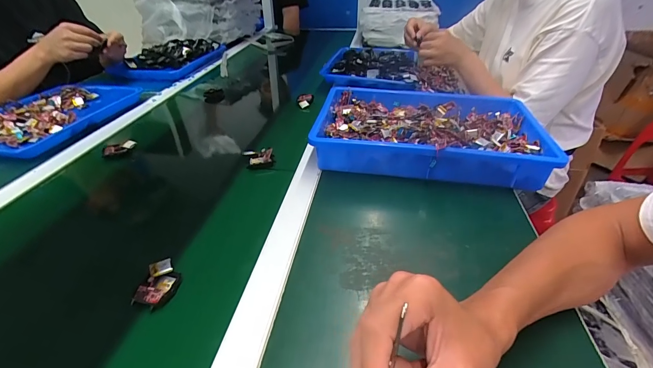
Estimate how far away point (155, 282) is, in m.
0.352
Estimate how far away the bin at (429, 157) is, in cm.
59.4
